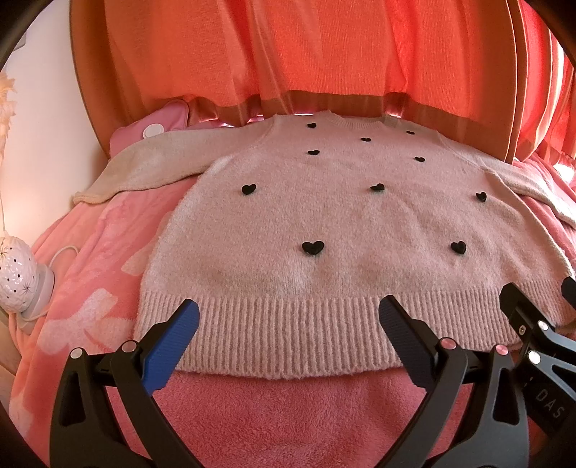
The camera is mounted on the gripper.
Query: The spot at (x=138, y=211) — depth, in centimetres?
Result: about 28.1 cm
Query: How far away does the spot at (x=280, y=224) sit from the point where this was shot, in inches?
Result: about 9.2 in
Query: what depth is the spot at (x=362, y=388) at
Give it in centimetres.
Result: about 12.7 cm
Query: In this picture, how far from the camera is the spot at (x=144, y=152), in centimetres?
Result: about 37.4 cm
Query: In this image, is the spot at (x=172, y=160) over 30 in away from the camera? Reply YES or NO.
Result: NO
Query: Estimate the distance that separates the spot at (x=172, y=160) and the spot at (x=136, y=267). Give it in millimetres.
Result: about 249 mm
